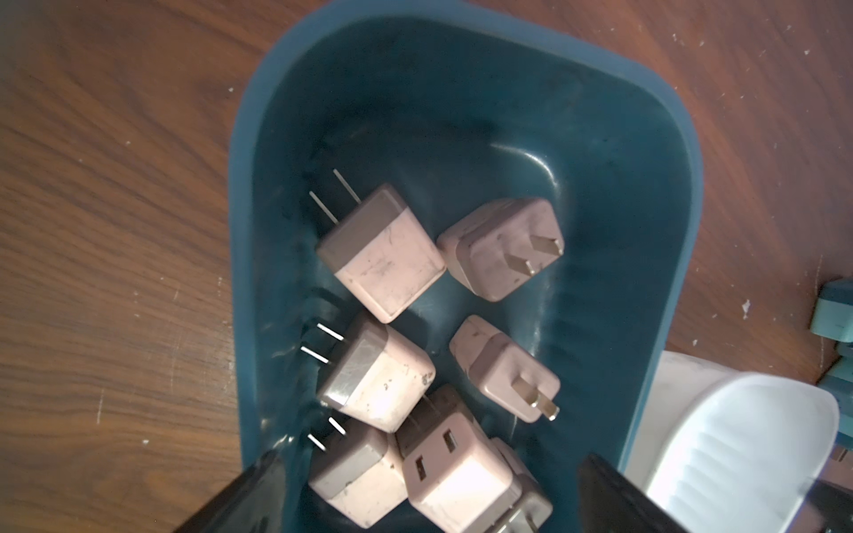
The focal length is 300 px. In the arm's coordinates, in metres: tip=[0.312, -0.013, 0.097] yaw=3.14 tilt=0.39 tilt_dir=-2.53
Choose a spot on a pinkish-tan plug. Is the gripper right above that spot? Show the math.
Pinkish-tan plug: pixel (516, 382)
Where the gripper would land: (394, 367)
Gap right in the picture ≈ 0.049 m
Gap up in the picture ≈ -0.004 m
Picture right, in the arm's axes = (cos(yaw), sin(yaw)) = (cos(3.14), sin(3.14)) = (-1.000, 0.002)
Picture up, in the arm's axes = (-sin(yaw), cos(yaw)) = (-0.002, -1.000)
Move = gap right × picture right + gap up × picture up = 0.049 × (-1.000, 0.002) + (-0.004) × (-0.002, -1.000) = (-0.049, 0.004) m
New position = tip + move = (0.312, -0.013) + (-0.049, 0.004) = (0.263, -0.009) m
Length of the move = √((-0.049)² + 0.004²) = 0.049 m
Lined up (within 0.02 m)? 0.049 ≥ 0.02, so no
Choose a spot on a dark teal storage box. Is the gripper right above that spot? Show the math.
Dark teal storage box: pixel (442, 98)
Where the gripper would land: (394, 367)
Gap right in the picture ≈ 0.024 m
Gap up in the picture ≈ 0.107 m
Picture right, in the arm's axes = (cos(yaw), sin(yaw)) = (cos(3.14), sin(3.14)) = (-1.000, 0.002)
Picture up, in the arm's axes = (-sin(yaw), cos(yaw)) = (-0.002, -1.000)
Move = gap right × picture right + gap up × picture up = 0.024 × (-1.000, 0.002) + 0.107 × (-0.002, -1.000) = (-0.024, -0.107) m
New position = tip + move = (0.312, -0.013) + (-0.024, -0.107) = (0.288, -0.120) m
Length of the move = √((-0.024)² + (-0.107)²) = 0.110 m
Lined up (within 0.02 m)? 0.110 ≥ 0.02, so no
